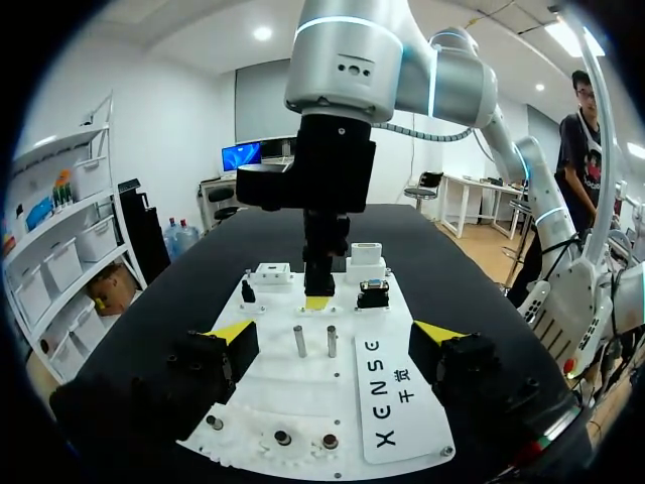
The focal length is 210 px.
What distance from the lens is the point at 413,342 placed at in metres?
0.108

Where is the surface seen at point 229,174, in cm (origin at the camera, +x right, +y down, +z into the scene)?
(-147.0, -101.8, 265.5)

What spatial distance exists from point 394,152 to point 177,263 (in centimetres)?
289.0

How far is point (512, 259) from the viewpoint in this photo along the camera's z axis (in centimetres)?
177.7

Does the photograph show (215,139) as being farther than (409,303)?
Yes

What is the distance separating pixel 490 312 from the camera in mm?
235

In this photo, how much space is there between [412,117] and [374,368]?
2.997m

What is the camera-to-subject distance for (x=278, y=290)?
0.307 metres

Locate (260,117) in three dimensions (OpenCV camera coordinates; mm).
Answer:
(-1074, -1925, 2623)

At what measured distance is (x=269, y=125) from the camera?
2672 millimetres

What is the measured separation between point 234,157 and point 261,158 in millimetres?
403

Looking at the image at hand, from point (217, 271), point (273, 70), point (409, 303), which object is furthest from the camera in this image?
point (273, 70)

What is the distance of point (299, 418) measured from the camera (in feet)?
0.432

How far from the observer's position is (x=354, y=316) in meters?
0.256

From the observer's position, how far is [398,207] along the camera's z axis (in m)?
0.788

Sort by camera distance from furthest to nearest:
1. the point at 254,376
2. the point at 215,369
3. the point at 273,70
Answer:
the point at 273,70 > the point at 254,376 > the point at 215,369

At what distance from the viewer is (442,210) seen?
2605mm

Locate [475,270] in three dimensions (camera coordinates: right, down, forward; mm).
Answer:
(275, 47, 341)

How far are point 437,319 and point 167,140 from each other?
2.648 m

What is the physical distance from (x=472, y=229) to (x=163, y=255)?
3.717m

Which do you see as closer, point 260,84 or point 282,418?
point 282,418

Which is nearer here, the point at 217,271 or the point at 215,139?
the point at 217,271

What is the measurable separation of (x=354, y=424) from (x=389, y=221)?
0.558m
